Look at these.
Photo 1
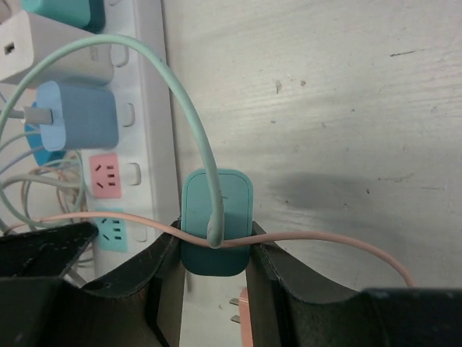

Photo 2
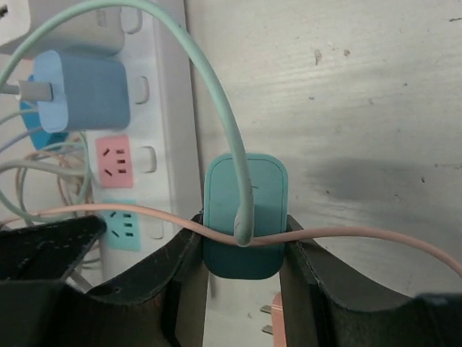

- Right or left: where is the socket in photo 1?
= left
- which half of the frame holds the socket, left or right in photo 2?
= left
